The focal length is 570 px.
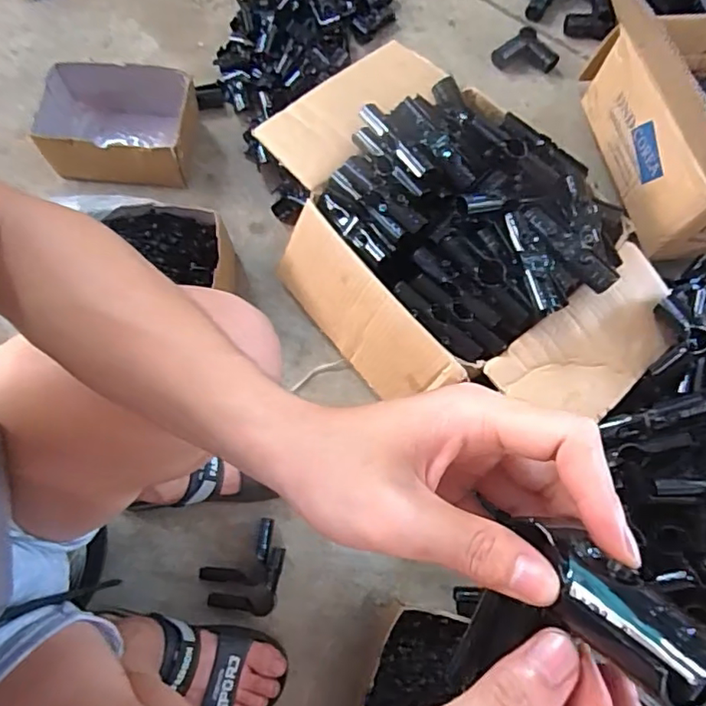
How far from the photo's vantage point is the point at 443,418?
0.726 ft

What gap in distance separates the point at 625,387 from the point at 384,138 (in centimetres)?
43.1

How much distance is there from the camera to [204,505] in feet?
2.437

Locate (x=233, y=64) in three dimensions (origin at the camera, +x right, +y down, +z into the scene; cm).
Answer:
(-19.9, -48.1, 95.9)

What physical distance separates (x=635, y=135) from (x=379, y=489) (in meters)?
0.809

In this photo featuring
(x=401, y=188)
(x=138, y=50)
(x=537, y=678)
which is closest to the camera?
(x=537, y=678)

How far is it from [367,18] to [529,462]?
967 mm

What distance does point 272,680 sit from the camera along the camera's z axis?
660mm

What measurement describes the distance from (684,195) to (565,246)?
0.188m

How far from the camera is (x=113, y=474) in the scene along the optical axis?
1.310 feet

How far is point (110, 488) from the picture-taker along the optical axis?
0.418m

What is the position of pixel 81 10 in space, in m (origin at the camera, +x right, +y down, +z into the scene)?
(-0.474, -0.598, 1.000)

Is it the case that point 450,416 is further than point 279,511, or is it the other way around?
point 279,511

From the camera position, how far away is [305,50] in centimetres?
91.6

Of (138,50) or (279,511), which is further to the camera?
(138,50)

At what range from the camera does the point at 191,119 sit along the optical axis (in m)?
0.913

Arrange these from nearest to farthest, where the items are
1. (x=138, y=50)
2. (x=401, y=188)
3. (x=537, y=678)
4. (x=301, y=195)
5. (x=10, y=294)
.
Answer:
(x=537, y=678) < (x=10, y=294) < (x=401, y=188) < (x=301, y=195) < (x=138, y=50)

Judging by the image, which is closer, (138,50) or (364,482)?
(364,482)

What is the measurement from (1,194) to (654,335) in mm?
693

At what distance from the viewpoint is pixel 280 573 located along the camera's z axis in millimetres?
707

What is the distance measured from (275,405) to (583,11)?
41.83 inches

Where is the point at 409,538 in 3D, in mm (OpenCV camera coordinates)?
(20, 66, 202)

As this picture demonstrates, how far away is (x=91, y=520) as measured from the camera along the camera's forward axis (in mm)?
484
